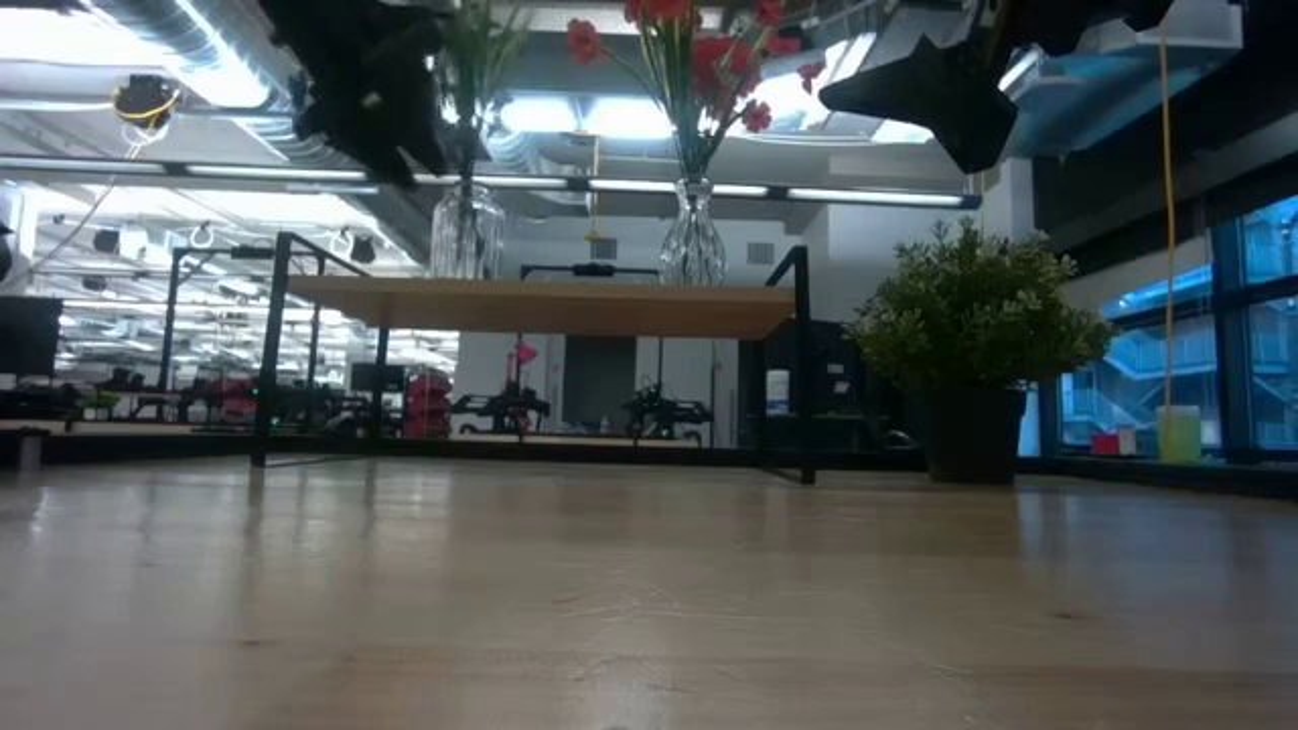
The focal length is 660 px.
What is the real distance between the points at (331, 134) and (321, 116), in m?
0.022
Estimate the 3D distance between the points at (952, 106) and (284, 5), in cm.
45.0
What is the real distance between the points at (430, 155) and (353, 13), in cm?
11.2
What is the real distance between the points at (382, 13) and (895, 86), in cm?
40.4
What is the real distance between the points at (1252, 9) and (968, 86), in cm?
13.1
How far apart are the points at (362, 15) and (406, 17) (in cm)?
3.5
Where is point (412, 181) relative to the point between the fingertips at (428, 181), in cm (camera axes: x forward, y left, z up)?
1.5, 1.9, 0.4
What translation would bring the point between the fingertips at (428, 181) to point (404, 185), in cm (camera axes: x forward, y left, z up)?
0.9, 2.4, -0.1
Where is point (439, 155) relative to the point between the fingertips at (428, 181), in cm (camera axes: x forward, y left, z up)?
-2.7, -1.7, 1.4
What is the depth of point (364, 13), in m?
0.500
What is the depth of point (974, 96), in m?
0.311
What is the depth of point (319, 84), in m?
0.501
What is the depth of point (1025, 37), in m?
0.294
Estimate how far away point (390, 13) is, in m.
0.515
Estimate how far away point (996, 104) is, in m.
0.330
